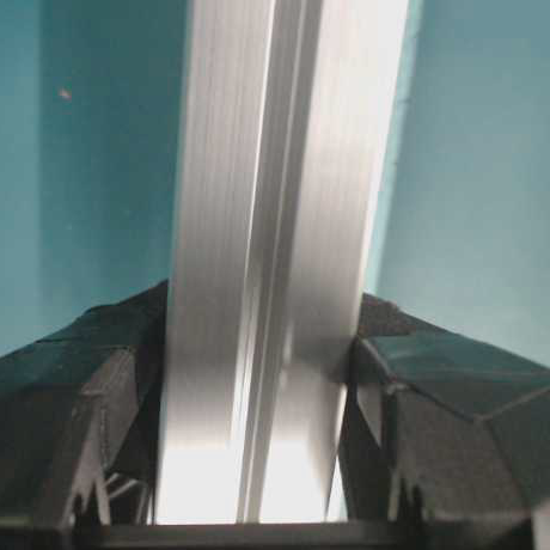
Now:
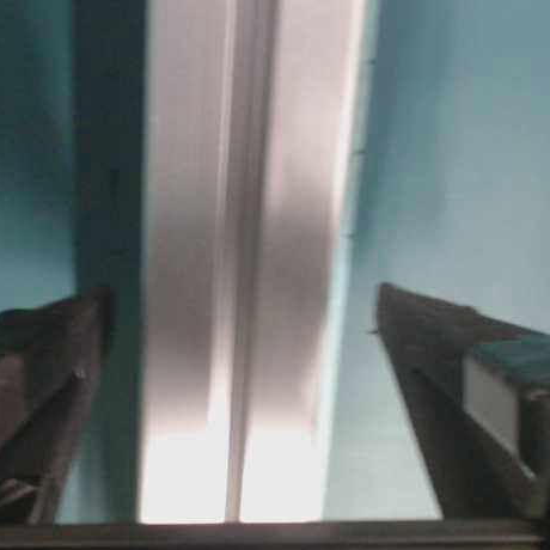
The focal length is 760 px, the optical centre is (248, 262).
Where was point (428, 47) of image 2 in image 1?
[462, 25]
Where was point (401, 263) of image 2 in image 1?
[431, 186]
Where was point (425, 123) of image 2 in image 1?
[456, 82]
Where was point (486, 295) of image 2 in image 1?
[492, 214]
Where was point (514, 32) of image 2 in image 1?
[525, 18]
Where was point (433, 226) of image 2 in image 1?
[456, 159]
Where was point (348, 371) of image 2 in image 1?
[385, 267]
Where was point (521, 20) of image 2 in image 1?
[531, 10]
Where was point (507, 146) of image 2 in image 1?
[515, 102]
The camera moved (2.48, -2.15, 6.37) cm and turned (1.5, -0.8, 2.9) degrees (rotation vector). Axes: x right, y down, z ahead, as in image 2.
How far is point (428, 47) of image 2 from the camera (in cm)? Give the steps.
Match in image 1: (462, 25)
Lens distortion: small
Corrected for the turn = (462, 25) rotated by (-1.5, 0.8, -2.9) degrees = (460, 35)
Shift in x = 460 − 428 = 32 px
Pixels from centre = 460 − 248 = 212 px
Depth = (focal length × move right − pixels from centre × move ahead) / shift = (760 × 2.48 − 212 × 6.37) / 32 = (1884.8 − 1350.44) / 32 = 534.36 / 32 = 16.7 cm
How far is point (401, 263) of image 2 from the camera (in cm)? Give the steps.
Match in image 1: (431, 186)
Lens distortion: small
Corrected for the turn = (431, 186) rotated by (-1.5, 0.8, -2.9) degrees = (438, 196)
Shift in y = 196 − 263 = -67 px
Pixels from centre = 196 − 262 = -66 px
Depth = (focal length × move down − pixels from centre × move ahead) / shift = (760 × (-2.15) − (-66) × 6.37) / (-67) = (-1634 − (-420.42)) / (-67) = -1213.58 / (-67) = 18.1 cm
